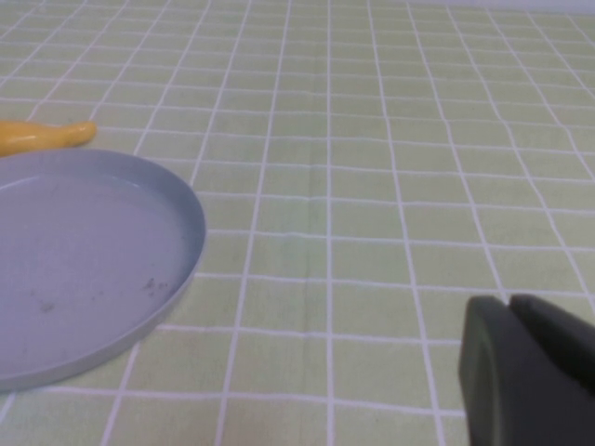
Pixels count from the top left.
The checked cloth at x=372, y=139 farther than the point at x=589, y=259 by? -> approximately 119 millimetres
The point at x=459, y=74 farther than the point at x=540, y=256 by? -> approximately 241 millimetres
The point at x=525, y=141 farther than the point at x=386, y=300 by? -> approximately 162 millimetres
The point at x=165, y=239 farther than the point at x=571, y=325 by? -> approximately 258 millimetres
Checking: how far is the point at x=459, y=74 from the checked cloth at x=372, y=139? -> approximately 187 millimetres
